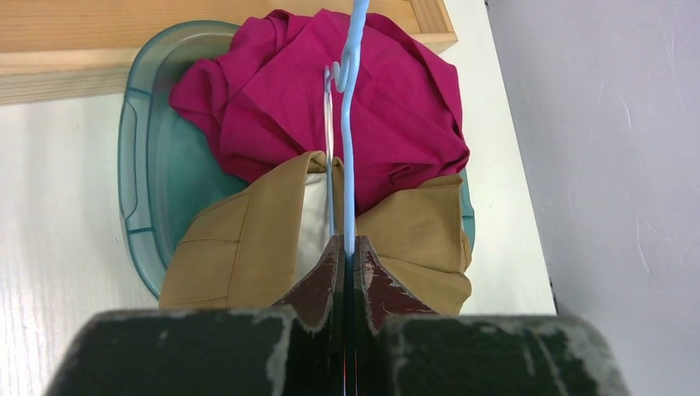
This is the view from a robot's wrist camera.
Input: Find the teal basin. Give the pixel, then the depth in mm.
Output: (x=140, y=165), 245 millimetres
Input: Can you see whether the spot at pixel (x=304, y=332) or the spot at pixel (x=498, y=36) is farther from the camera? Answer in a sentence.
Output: Of the spot at pixel (x=304, y=332) and the spot at pixel (x=498, y=36), the one sitting further away is the spot at pixel (x=498, y=36).
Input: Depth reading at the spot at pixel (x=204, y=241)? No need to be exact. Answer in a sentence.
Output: Measured from the camera, the spot at pixel (x=204, y=241) is 248 millimetres away.
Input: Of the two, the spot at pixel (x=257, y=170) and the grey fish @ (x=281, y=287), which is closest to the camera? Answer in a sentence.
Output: I can't tell, because I don't see any grey fish.
